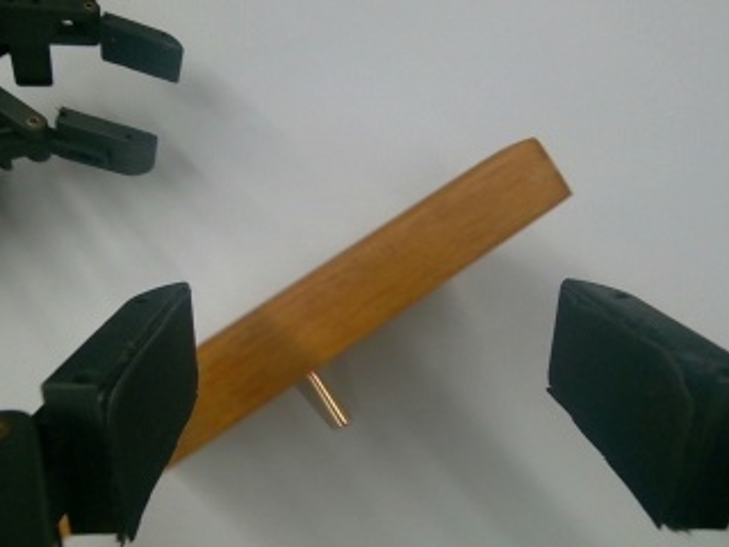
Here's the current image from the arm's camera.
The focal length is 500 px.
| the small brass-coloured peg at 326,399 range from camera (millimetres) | 223 |
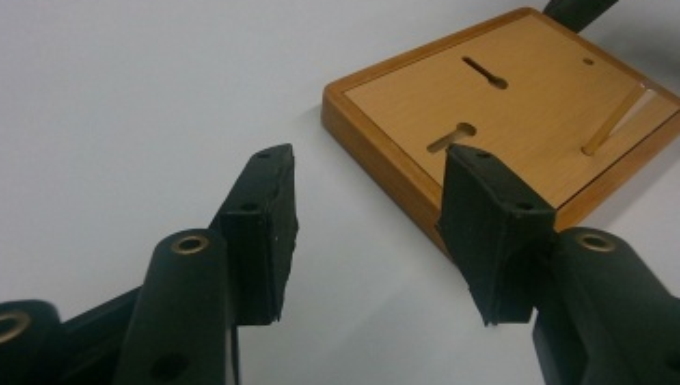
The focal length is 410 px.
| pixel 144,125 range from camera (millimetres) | 214 |
